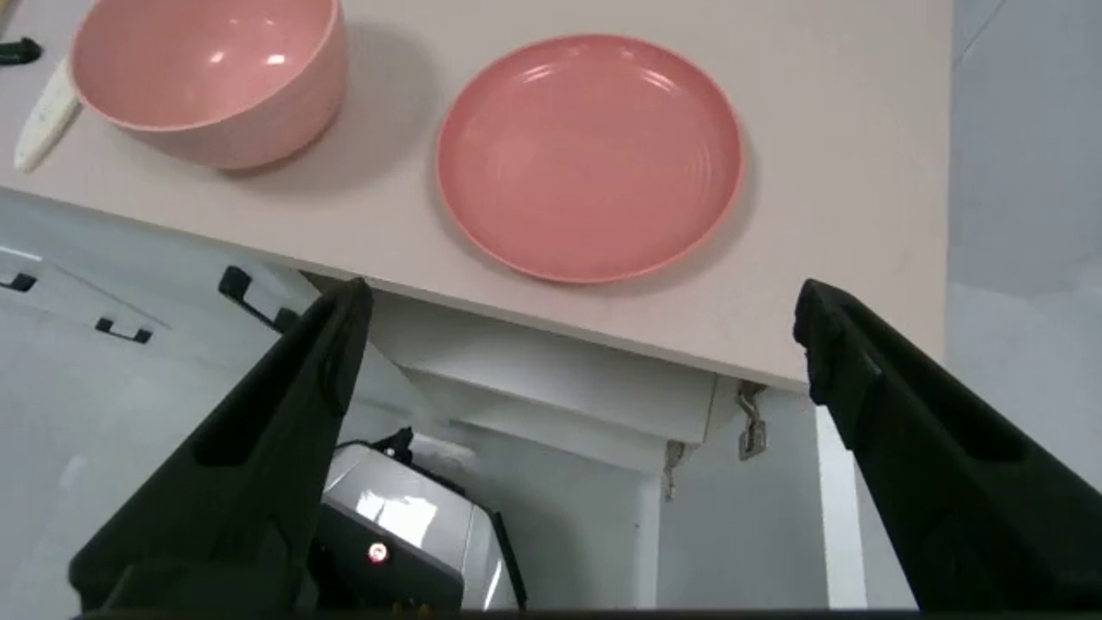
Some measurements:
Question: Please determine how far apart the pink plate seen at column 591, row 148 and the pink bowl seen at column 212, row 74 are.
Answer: 25.1 cm

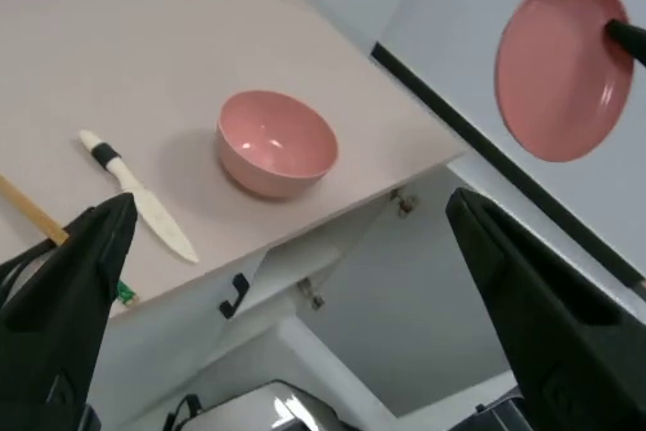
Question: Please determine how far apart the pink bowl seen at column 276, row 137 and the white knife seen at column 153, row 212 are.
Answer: 20.2 cm

